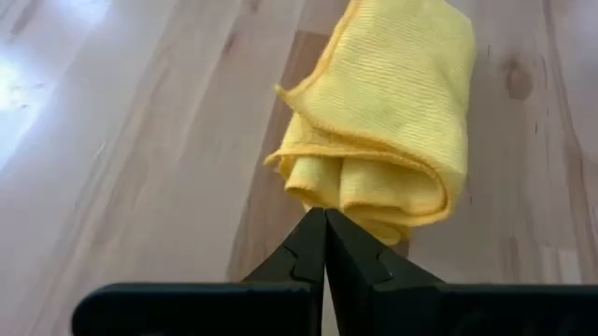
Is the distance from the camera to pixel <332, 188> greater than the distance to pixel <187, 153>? No.
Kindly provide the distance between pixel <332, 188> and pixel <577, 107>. ~0.187 m.
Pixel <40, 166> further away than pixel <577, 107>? No.
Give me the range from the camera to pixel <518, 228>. ~0.165 m.
